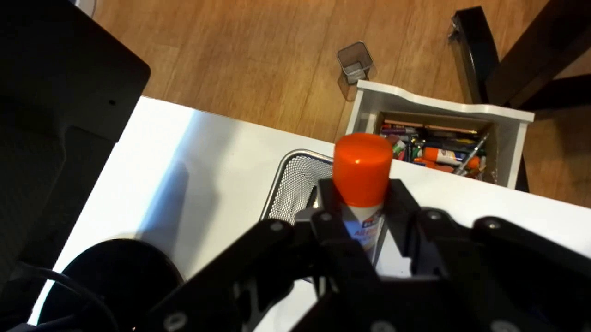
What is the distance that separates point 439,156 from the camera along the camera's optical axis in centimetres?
69.9

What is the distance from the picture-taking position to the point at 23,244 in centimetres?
23.5

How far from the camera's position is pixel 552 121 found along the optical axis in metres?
1.075

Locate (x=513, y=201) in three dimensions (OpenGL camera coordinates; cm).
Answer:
(22.3, -3.4, -35.0)

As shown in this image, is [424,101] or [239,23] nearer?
[424,101]

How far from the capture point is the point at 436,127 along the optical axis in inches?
27.90

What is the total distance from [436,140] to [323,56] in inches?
26.30

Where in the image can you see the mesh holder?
[296,186]

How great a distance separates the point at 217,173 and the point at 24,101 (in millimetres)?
213

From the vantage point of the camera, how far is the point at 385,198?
171 mm

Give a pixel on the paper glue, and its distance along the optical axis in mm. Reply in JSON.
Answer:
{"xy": [363, 168], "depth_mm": 147}

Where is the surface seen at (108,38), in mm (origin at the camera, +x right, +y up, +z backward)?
(-147, 101, -264)

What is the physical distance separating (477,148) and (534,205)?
1.207 ft

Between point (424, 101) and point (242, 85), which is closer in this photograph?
point (424, 101)

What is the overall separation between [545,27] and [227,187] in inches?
26.43

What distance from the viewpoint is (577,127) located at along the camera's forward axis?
1059mm

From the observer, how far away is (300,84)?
1.235 metres

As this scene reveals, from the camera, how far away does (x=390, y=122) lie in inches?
28.53
